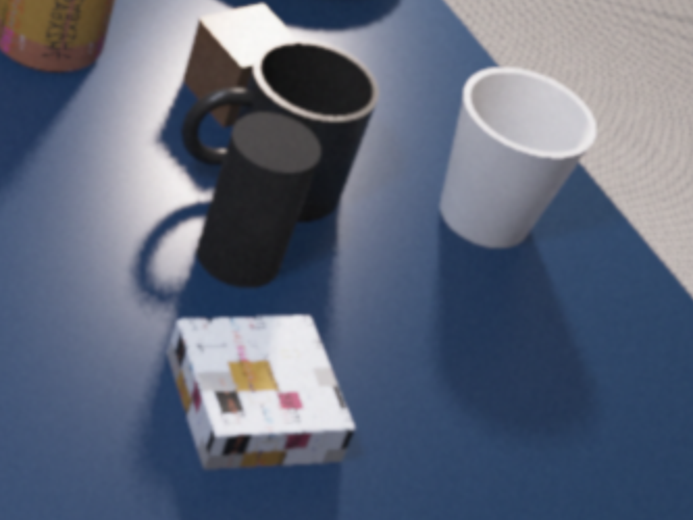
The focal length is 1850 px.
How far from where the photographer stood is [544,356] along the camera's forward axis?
3.516ft

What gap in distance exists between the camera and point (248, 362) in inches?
37.87

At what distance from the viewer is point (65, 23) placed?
1.103 meters

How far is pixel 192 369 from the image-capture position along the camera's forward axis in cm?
95.0

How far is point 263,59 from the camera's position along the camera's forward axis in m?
1.077

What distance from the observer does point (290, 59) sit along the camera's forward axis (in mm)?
1099

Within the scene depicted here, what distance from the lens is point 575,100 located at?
3.667ft
